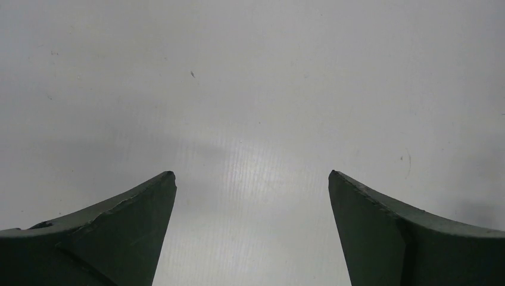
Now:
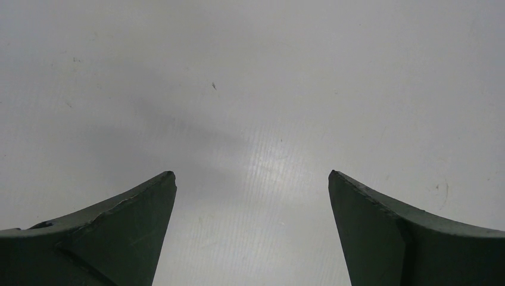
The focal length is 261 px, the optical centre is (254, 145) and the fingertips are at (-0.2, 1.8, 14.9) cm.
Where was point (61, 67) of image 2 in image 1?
[39, 61]
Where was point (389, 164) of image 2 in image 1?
[358, 140]
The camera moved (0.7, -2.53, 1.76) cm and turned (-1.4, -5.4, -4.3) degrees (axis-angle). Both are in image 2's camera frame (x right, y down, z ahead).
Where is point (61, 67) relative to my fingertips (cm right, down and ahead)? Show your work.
In image 1: (39, 61)
Lens distortion: small
With the camera's turn undone = (39, 61) rotated by (1.4, 5.4, 4.3) degrees = (82, 46)
Parallax in x = 82 − 61 = 21 px
Pixels from centre = 82 − 254 = -172 px
Depth = (focal length × move right − pixels from centre × move ahead) ÷ parallax = (261 × 0.7 − (-172) × 1.76) ÷ 21 = (182.7 − (-302.72)) ÷ 21 = 485.42 ÷ 21 = 23.1 cm
Right of the camera ≈ -17.3 cm
Down from the camera ≈ -7.0 cm
Offset = (right, down, depth) − fingertips = (-17.3, -7.0, 23.1) − (-0.2, 1.8, 14.9) = (-17.1, -8.8, 8.2) cm
Would the fingertips close on that exact spot? no
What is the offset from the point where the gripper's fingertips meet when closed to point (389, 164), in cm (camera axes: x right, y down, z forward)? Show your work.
In image 1: (358, 140)
Lens distortion: small
With the camera's turn undone = (358, 140) rotated by (1.4, 5.4, 4.3) degrees = (388, 142)
Parallax in y = 142 − 164 = -22 px
Pixels from centre = 142 − 145 = -3 px
Depth = (focal length × move down − pixels from centre × move ahead) ÷ parallax = (261 × (-2.53) − (-3) × 1.76) ÷ (-22) = (-660.33 − (-5.28)) ÷ (-22) = -655.05 ÷ (-22) = 29.8 cm
Right of the camera ≈ 15.6 cm
Down from the camera ≈ 2.2 cm
Offset = (right, down, depth) − fingertips = (15.6, 2.2, 29.8) − (-0.2, 1.8, 14.9) = (15.8, 0.4, 14.9) cm
Would the fingertips close on that exact spot? no
